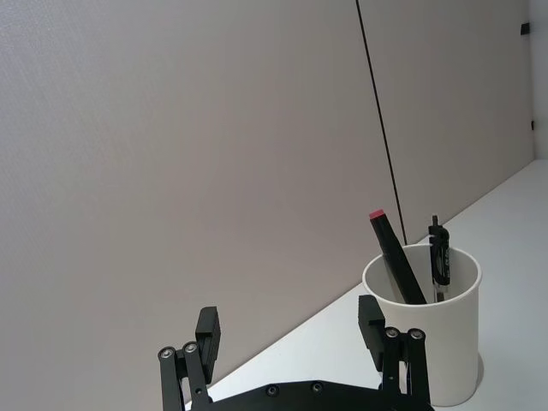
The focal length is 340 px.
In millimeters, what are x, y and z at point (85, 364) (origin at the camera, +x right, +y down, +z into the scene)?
(-172, 148, 301)

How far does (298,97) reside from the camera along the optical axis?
0.390 meters

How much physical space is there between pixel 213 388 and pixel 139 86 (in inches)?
12.58

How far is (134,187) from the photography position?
31.0 cm

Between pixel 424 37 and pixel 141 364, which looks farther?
pixel 424 37

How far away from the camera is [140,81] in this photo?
0.999 ft

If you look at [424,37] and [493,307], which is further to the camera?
[424,37]

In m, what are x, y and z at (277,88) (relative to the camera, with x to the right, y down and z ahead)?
(0.003, -0.125, 0.376)

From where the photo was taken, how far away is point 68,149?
0.281 metres

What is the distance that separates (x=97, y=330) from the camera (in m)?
0.304

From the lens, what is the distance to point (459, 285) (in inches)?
10.88

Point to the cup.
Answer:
[428, 330]

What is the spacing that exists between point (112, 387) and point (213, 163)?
234 mm

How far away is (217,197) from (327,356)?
0.680ft

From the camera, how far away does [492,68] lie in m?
0.567

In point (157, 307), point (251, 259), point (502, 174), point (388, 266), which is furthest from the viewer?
point (502, 174)

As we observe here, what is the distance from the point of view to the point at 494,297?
0.369 meters

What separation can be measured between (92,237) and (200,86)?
174mm
